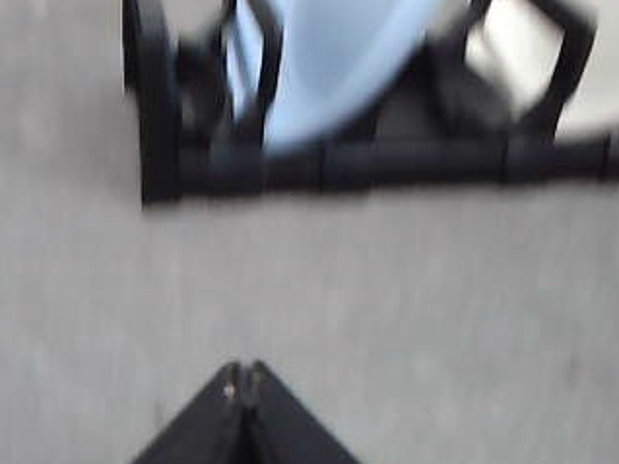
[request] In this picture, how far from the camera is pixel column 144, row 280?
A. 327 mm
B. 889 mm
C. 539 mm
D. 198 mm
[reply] A
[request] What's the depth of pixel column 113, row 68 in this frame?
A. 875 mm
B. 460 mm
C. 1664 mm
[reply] B
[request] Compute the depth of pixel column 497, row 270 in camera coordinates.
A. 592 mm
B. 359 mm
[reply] B
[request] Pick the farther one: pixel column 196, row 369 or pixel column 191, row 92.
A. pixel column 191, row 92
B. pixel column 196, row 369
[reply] A
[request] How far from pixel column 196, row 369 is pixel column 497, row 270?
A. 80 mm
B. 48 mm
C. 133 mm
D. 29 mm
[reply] C
